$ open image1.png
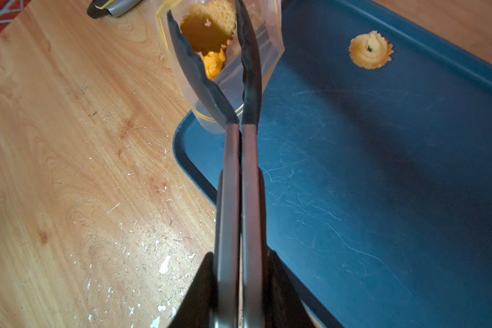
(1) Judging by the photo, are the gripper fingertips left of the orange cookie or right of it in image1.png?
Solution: Left
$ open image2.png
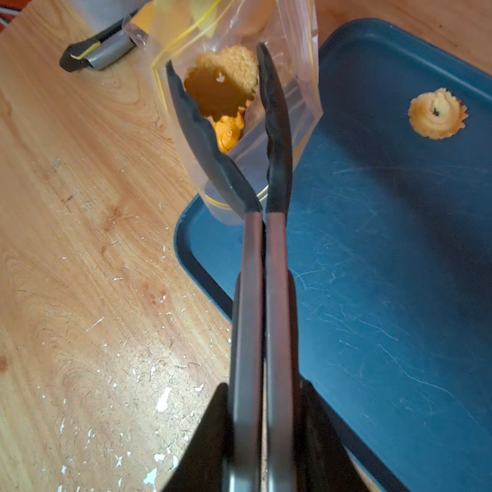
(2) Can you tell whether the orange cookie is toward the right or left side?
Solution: Right
